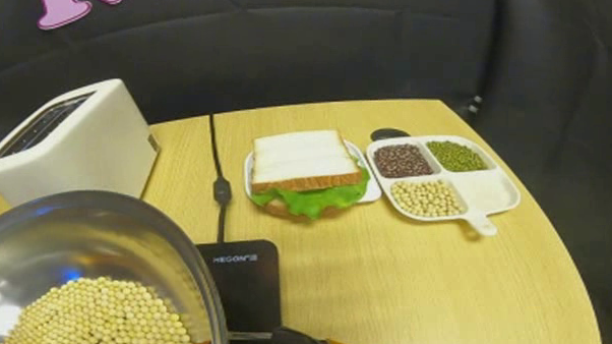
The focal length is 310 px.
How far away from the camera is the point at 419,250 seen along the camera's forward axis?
259 mm

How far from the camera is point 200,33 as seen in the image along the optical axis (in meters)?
0.50

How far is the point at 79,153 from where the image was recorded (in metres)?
0.22

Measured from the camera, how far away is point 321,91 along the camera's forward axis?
63.0cm

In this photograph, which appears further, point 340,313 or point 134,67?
point 134,67

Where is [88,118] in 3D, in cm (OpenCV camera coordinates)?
(-20.5, -7.5, 24.1)

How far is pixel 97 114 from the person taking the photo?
256 mm

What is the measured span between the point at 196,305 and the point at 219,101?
1.763ft

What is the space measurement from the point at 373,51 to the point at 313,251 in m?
0.51

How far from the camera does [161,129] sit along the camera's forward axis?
472 millimetres

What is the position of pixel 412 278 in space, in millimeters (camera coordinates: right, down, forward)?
(93, 96, 236)

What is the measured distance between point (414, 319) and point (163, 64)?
0.61 m

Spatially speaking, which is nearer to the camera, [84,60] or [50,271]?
[50,271]

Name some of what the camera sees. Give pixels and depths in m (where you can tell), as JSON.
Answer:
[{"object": "sandwich", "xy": [305, 176]}, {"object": "divided tray", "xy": [441, 176]}, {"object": "pot", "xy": [71, 307], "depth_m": 0.154}, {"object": "cooktop", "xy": [244, 277]}]

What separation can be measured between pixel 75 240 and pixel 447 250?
0.32m

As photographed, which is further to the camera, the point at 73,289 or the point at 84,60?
the point at 84,60

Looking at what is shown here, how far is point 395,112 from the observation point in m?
0.49

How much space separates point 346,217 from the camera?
11.58 inches
